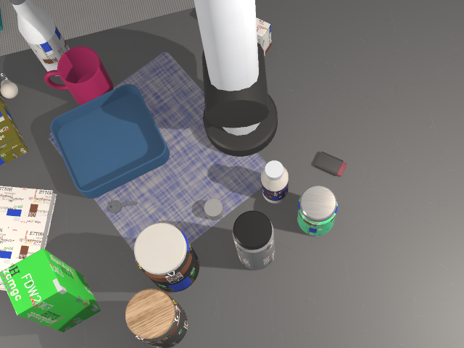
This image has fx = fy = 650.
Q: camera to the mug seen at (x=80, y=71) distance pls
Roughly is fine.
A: 125 centimeters
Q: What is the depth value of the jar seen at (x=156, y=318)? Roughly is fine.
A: 97 centimeters
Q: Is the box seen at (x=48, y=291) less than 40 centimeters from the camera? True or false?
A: false
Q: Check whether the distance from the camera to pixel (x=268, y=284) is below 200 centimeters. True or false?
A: true
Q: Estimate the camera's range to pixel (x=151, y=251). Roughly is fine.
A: 99 centimeters
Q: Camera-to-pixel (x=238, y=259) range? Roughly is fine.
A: 112 centimeters
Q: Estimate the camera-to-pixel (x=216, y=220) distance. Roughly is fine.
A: 115 centimeters
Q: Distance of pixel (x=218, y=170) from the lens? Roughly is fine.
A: 118 centimeters
